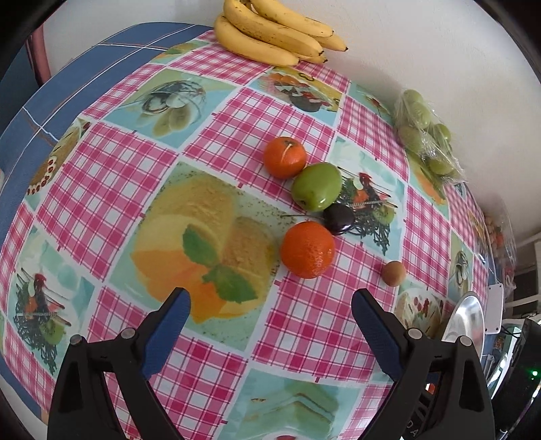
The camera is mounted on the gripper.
the smaller orange, width
A: 0.04 meters
B: 0.08 meters
A
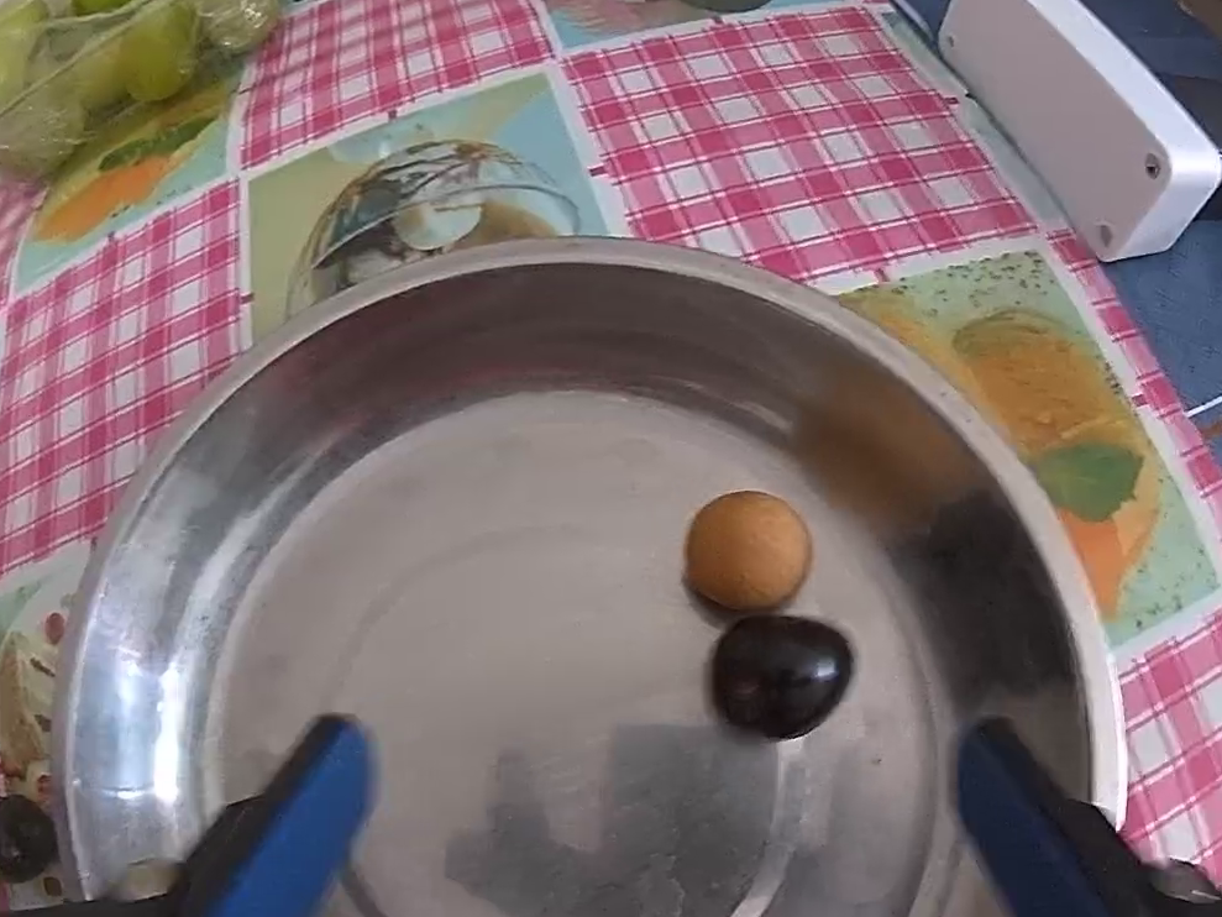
the dark fruit at (781, 676), width
I need it in metres. A rough figure will do.
0.03 meters.
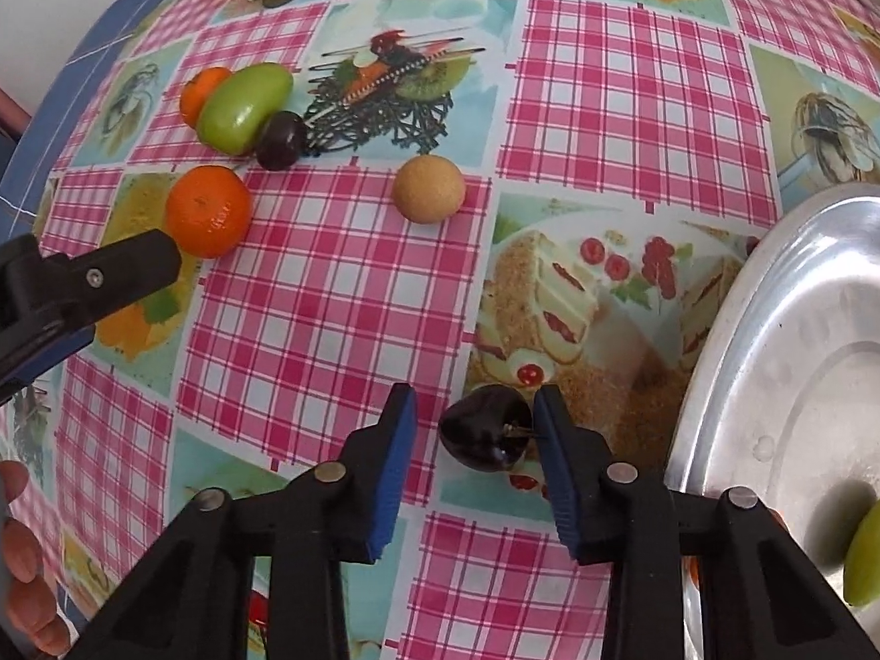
the dark cherry, width
A: 0.03 meters
B: 0.05 meters
A
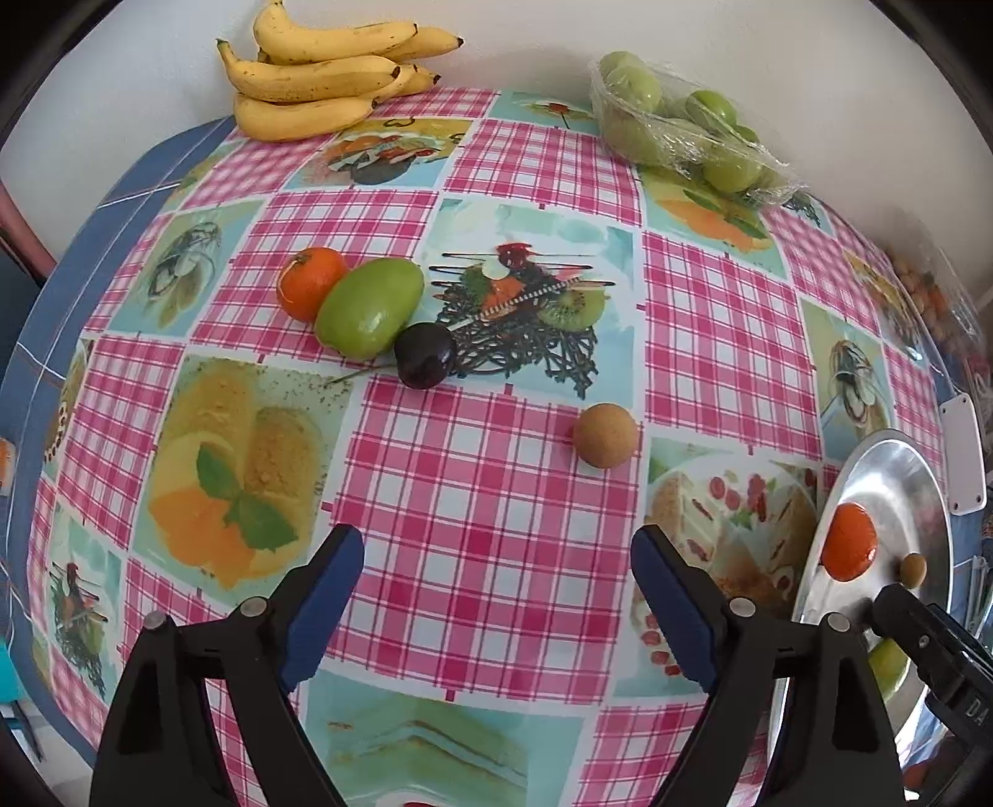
the brown round fruit at (605, 434), width
A: 0.03 meters
B: 0.04 meters
A
